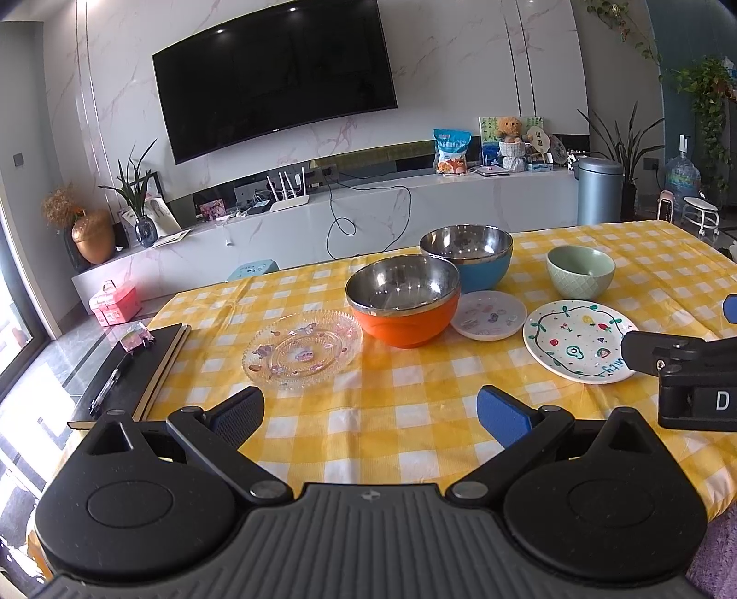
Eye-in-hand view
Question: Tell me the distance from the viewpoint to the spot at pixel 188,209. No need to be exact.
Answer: 1.8 m

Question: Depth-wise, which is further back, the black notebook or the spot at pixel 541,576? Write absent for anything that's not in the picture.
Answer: the black notebook

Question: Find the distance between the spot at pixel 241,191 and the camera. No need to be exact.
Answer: 1.7 m

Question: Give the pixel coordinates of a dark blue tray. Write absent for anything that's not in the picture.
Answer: absent

